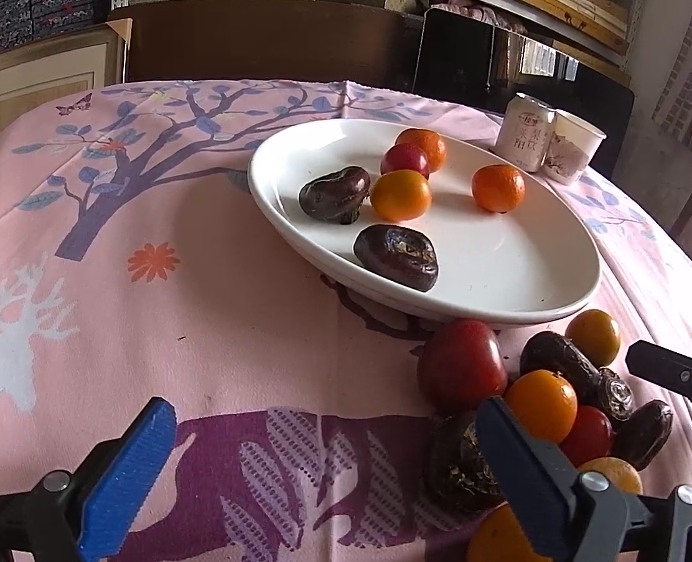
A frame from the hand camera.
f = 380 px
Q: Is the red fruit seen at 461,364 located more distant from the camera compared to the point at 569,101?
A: No
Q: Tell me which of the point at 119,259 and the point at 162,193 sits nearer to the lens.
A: The point at 119,259 is nearer.
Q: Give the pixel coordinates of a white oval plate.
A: 504,267
